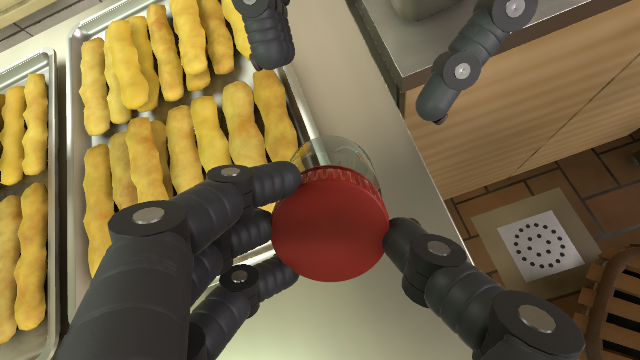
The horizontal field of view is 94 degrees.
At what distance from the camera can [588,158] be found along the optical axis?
1012 millimetres

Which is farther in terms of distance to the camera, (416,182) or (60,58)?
(60,58)

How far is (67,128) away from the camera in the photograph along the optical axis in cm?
42.3

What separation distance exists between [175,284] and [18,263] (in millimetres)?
464

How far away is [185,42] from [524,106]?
52.5 cm

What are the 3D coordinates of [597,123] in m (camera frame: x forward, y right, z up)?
(0.713, 0.656, 0.134)

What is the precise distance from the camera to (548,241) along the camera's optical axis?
0.96m

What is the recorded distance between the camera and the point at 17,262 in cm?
36.7

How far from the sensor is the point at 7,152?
437mm

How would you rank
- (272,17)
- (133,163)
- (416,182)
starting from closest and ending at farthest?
(272,17), (416,182), (133,163)

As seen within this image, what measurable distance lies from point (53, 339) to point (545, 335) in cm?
44.1

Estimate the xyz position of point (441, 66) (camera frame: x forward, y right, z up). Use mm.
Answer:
(157, 63, 59)

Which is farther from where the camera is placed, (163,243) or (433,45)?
(433,45)

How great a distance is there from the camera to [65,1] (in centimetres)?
69.7

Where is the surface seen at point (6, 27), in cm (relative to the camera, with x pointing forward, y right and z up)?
(70.9, -73.6, 35.8)

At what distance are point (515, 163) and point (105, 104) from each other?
0.93m

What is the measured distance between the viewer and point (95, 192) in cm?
37.2

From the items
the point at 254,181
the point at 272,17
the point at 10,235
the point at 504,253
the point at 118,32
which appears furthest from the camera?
the point at 504,253

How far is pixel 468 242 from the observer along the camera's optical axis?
1.02 metres

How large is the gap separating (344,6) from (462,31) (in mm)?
295

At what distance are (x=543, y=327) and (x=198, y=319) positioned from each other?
0.336 feet

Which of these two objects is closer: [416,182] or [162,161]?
[416,182]

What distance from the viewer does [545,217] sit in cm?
98.6
